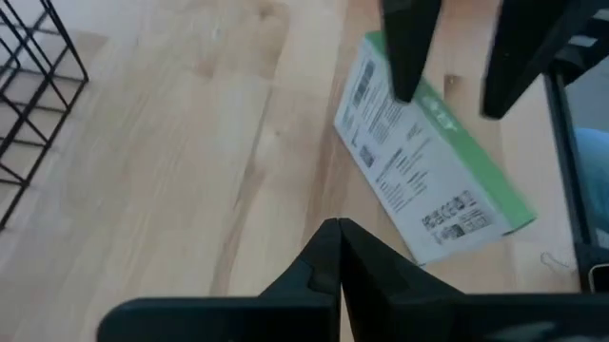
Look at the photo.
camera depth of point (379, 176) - 20 cm
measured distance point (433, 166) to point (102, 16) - 29 cm
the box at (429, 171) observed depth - 15 cm
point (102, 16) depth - 26 cm
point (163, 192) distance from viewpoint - 20 cm
